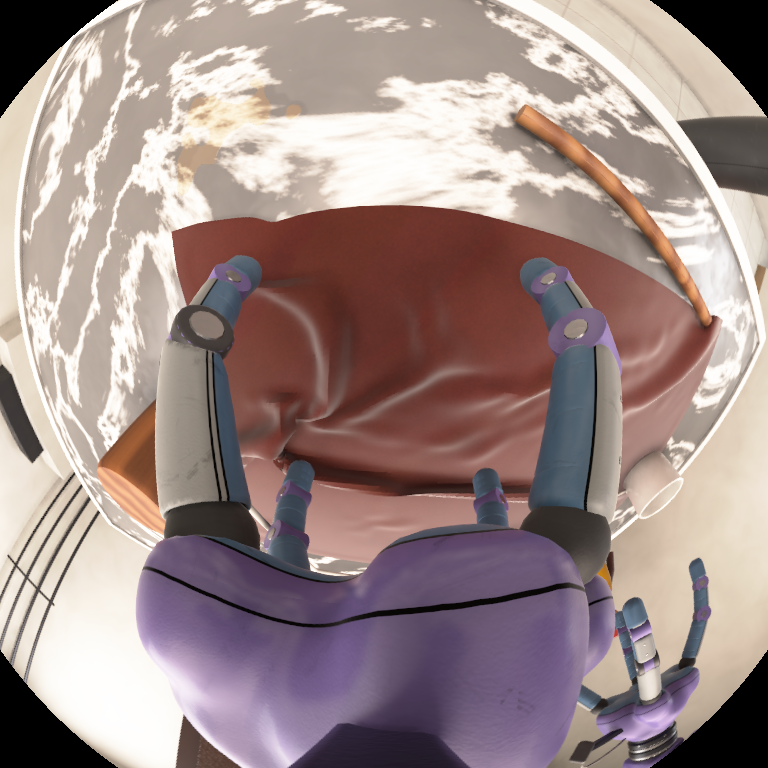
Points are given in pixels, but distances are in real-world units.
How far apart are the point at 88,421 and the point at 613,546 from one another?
2787mm

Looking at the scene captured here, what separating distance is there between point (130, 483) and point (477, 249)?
0.294 metres

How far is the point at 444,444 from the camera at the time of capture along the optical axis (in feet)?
0.785

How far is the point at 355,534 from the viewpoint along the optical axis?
0.331m

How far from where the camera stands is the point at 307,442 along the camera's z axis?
24.6 centimetres

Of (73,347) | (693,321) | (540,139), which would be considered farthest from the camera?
(73,347)

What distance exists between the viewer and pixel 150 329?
18.9 cm

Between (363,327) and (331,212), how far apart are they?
3.16 inches

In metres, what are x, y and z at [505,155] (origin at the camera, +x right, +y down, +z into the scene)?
(0.077, -0.145, 0.125)

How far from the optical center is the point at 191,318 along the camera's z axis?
0.071 metres

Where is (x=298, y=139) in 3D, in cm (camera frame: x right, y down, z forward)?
(-5.3, -15.3, 12.3)

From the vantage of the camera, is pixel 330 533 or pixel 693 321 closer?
pixel 693 321

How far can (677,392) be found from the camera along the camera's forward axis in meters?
0.211

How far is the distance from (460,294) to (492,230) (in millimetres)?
49

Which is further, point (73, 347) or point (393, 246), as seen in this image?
point (73, 347)

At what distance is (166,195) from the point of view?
0.132m

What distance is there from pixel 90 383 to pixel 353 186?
389mm

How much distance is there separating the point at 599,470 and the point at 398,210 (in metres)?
0.165

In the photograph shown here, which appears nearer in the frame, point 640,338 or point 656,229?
point 656,229

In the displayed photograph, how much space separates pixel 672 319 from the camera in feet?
0.550

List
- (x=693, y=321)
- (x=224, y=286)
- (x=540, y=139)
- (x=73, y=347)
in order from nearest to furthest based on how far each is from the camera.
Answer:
(x=224, y=286) < (x=540, y=139) < (x=693, y=321) < (x=73, y=347)

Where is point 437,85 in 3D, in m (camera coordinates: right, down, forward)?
(0.033, -0.186, 0.102)

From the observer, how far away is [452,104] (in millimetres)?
109
